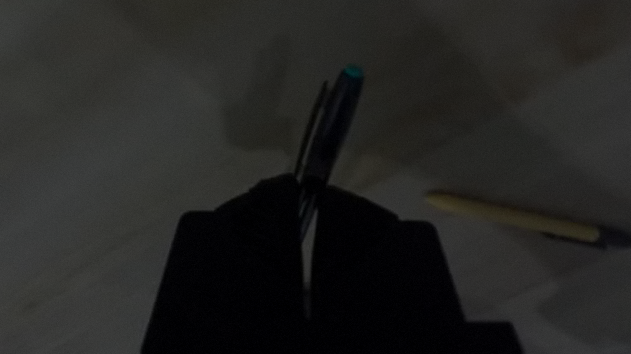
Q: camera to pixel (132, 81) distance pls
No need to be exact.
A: About 24 cm
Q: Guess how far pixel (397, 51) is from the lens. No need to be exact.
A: About 23 cm
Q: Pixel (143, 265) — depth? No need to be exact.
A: About 31 cm
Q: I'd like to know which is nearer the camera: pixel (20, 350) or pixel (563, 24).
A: Pixel (563, 24)
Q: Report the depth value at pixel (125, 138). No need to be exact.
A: About 26 cm
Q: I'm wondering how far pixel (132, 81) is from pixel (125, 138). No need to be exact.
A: About 4 cm
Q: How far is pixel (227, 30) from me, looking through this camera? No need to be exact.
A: About 22 cm
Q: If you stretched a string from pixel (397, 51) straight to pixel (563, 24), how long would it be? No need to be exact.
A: About 8 cm
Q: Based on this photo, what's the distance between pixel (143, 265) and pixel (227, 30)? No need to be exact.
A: About 18 cm
